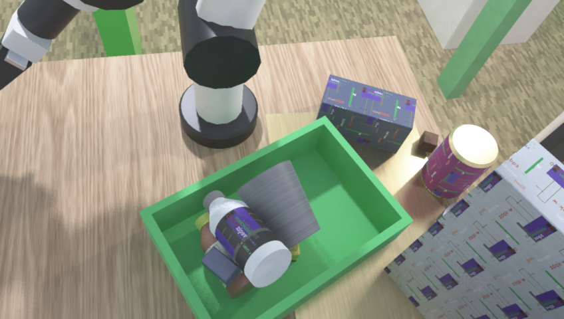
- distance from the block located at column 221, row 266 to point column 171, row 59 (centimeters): 42
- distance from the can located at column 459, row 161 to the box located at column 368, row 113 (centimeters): 15
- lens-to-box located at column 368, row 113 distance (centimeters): 67
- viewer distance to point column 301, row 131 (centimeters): 64
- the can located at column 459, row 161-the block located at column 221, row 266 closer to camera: block
